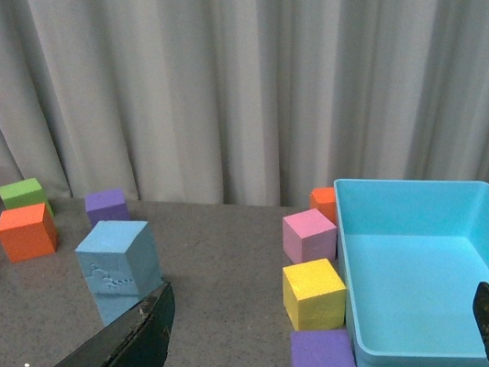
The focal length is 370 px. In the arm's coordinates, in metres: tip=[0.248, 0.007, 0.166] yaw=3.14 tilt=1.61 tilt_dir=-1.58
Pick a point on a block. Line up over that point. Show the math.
Block: at (314, 288)
Going straight down, the gripper lands: below the picture
Error right in the picture ~ 0.017 m
Error up in the picture ~ 0.248 m
Picture right, in the arm's axes = (cos(yaw), sin(yaw)) = (cos(3.14), sin(3.14)) = (-1.000, 0.002)
Picture up, in the arm's axes = (-sin(yaw), cos(yaw)) = (-0.002, -1.000)
Move = error right * picture right + error up * picture up = 0.017 * (-1.000, 0.002) + 0.248 * (-0.002, -1.000) = (-0.017, -0.248) m
Target = tip + move = (0.248, 0.007) + (-0.017, -0.248) = (0.231, -0.241) m
Length of the move = sqrt((-0.017)**2 + (-0.248)**2) = 0.249 m
Lined up already (within 0.02 m)? 0.249 >= 0.02, so no
